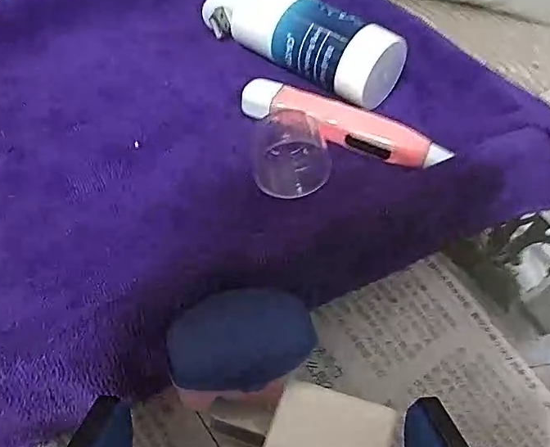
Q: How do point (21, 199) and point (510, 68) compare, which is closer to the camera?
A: point (21, 199)
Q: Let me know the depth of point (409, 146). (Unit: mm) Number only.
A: 188
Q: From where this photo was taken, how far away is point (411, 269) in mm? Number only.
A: 169
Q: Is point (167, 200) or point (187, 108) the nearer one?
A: point (167, 200)
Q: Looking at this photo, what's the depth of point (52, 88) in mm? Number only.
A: 214
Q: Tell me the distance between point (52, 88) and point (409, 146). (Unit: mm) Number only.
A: 161
